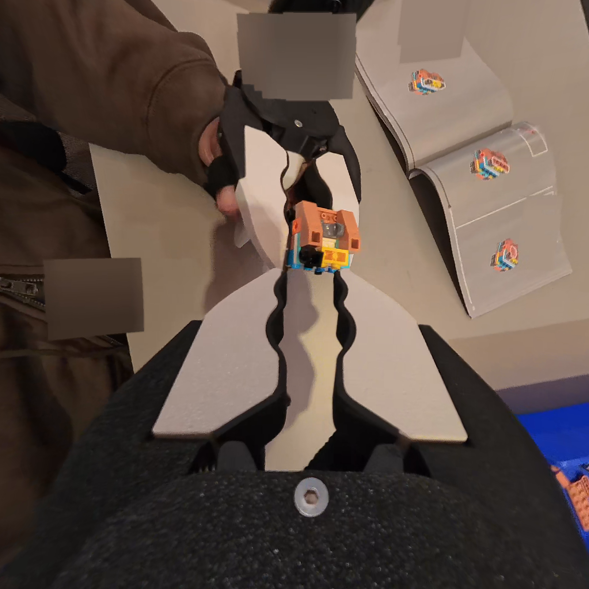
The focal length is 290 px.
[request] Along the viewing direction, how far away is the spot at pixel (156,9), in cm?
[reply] roughly 28.9 cm
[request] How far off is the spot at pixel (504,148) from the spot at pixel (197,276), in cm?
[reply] roughly 32.7 cm
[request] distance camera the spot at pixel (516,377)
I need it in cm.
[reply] roughly 30.1 cm
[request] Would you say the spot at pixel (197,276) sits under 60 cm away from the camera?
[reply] yes
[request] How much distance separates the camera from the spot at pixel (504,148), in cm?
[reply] roughly 27.3 cm
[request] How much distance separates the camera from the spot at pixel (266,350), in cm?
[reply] roughly 8.5 cm
